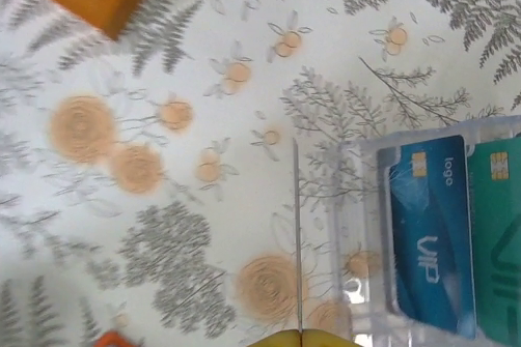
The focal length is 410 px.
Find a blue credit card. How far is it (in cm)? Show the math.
Location: (430, 177)
Edge pixels: (426, 141), (437, 327)
Size in the image = √((437 − 426)² + (327 − 141)²) = 186 px
Physical size ≈ 8.4 cm
Depth = focal length × physical size ÷ size in the image = 410 × 8.4 ÷ 186 = 18.5 cm
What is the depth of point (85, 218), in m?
0.24
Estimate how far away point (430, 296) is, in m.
0.18
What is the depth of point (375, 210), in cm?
23.6
